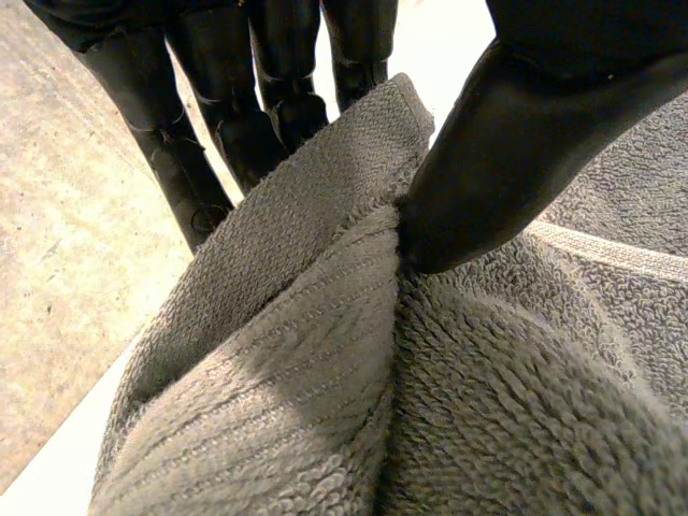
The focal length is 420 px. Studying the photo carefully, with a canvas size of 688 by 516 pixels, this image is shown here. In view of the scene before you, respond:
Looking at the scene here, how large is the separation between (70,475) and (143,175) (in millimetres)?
349

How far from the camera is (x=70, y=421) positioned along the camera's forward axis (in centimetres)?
49.5

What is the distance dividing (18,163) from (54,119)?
6.4cm

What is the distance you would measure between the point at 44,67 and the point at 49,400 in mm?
385

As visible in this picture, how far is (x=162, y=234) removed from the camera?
0.564 m

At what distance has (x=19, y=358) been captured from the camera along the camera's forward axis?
47.5 cm

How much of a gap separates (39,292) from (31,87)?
0.231m

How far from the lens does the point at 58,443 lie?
0.475 meters

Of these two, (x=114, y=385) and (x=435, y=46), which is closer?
(x=114, y=385)

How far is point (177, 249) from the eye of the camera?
22.79 inches

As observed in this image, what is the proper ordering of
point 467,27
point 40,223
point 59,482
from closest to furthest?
point 59,482, point 40,223, point 467,27

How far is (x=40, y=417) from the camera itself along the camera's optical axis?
1.609ft

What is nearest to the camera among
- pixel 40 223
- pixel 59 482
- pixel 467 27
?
pixel 59 482

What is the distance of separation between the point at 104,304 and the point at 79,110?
23.6cm

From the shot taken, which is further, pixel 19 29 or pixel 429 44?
pixel 429 44

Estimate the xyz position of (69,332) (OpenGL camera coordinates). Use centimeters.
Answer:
(-33.2, -8.6, -50.3)

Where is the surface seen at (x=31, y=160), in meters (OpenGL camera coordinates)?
(-0.352, 0.114, -0.470)

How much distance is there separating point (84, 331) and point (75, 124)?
24.9 cm

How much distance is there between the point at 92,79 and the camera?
1.649 ft

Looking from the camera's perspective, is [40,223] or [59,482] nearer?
[59,482]

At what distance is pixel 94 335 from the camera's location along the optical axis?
0.520 meters

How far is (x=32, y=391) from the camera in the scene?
48.4 cm

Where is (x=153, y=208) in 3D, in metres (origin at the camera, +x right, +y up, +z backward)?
(-0.253, 0.071, -0.554)
